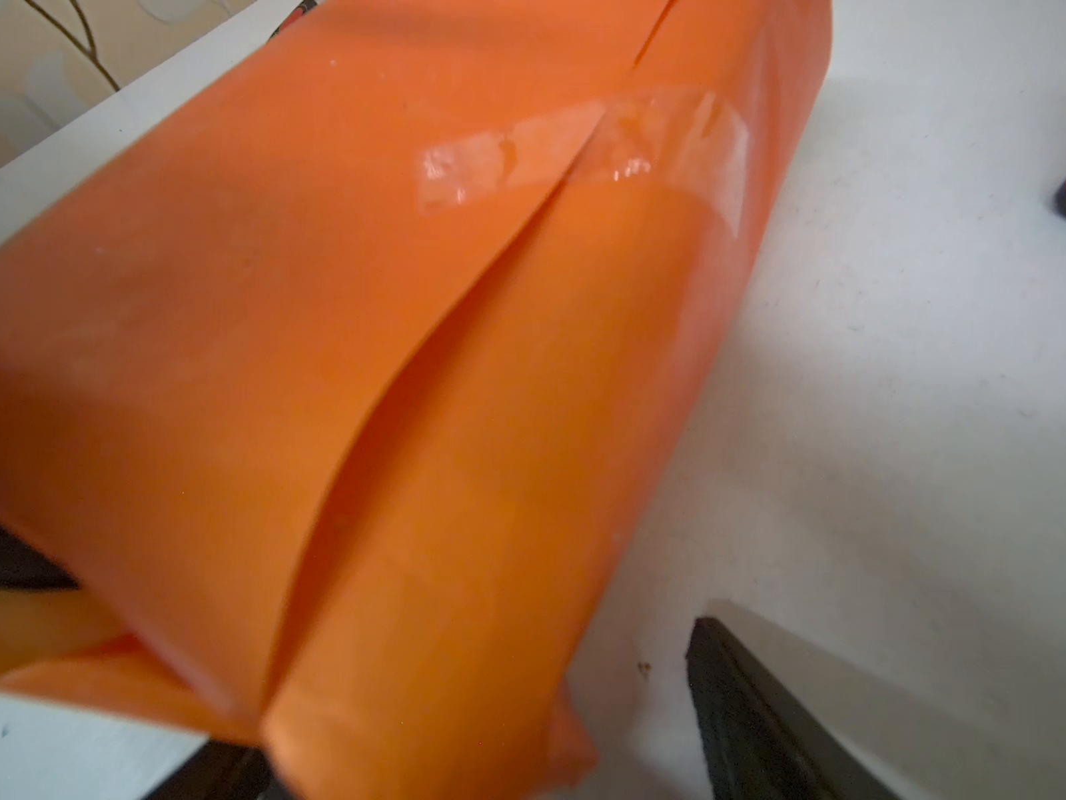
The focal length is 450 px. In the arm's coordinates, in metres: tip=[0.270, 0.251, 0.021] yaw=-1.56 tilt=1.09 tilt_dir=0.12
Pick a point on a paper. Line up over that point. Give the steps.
Paper: pixel (350, 347)
Spot straight below the gripper: (526, 652)
Gap right in the image ≈ -0.013 m
Gap up in the image ≈ 0.030 m
Image right, in the arm's axes = (cos(yaw), sin(yaw)) = (cos(-1.56), sin(-1.56)) = (0.011, -1.000)
Image up, in the arm's axes = (-sin(yaw), cos(yaw)) = (1.000, 0.011)
Move = gap right · image right + gap up · image up = -0.013 · (0.011, -1.000) + 0.030 · (1.000, 0.011) = (0.030, 0.013) m
New position = tip + move = (0.270, 0.251) + (0.030, 0.013) = (0.300, 0.264) m
Length of the move = √(0.030² + 0.013²) = 0.033 m
Lined up to begin with (within 0.02 m)? 0.033 ≥ 0.02, so no
